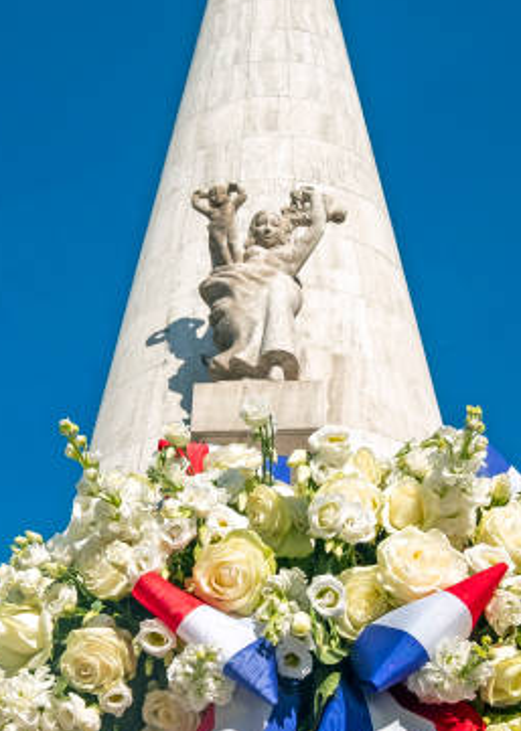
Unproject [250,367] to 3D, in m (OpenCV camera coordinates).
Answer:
(-0.06, 0.01, 7.54)

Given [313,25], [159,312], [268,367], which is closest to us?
[268,367]

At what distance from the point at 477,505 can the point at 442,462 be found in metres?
0.14

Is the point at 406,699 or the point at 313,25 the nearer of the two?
the point at 406,699

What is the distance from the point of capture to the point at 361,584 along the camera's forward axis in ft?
9.04

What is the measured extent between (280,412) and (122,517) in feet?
10.1

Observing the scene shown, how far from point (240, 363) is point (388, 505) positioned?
469 centimetres

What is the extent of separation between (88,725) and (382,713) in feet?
2.18

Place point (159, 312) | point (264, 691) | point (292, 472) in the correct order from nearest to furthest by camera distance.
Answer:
point (264, 691)
point (292, 472)
point (159, 312)

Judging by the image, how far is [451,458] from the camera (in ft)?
9.28

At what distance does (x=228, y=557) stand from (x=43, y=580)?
568 mm

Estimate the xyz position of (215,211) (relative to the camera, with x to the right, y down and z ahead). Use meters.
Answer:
(-0.31, -1.06, 8.60)

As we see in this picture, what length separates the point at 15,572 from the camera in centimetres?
314

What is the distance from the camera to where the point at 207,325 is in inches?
359

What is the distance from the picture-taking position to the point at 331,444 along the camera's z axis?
3.06m

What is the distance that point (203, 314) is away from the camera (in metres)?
9.22

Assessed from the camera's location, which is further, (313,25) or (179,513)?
(313,25)

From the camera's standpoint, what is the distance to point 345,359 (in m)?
8.43

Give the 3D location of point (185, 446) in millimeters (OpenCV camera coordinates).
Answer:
(-200, 217, 3271)

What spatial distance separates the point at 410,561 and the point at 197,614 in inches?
19.2

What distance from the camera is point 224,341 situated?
7946mm

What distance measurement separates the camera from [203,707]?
272cm
